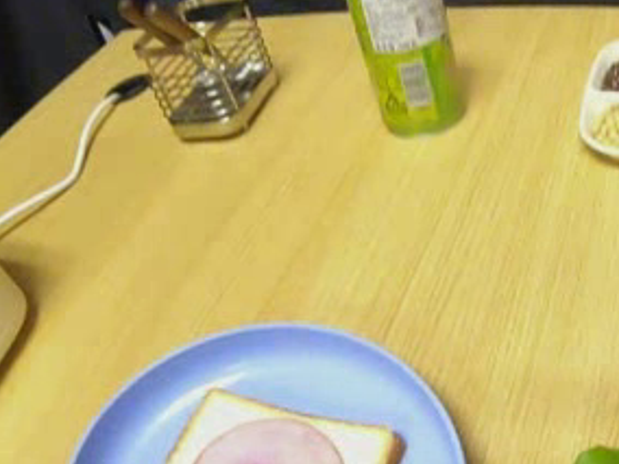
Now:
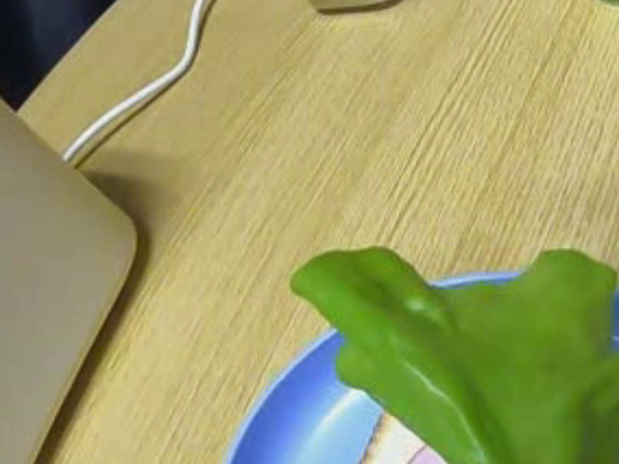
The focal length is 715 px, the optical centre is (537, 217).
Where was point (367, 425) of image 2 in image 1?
[177, 429]
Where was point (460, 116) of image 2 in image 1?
[272, 222]
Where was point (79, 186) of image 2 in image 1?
out of view
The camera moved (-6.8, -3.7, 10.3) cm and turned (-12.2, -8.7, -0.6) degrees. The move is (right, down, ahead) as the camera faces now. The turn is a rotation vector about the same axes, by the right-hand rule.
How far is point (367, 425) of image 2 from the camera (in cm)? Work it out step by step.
In image 1: (177, 429)
Lens distortion: too large to triangulate
Estimated depth ≈ 25.2 cm
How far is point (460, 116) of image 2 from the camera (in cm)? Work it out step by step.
In image 1: (272, 222)
Lens distortion: too large to triangulate
Estimated depth ≈ 37.5 cm
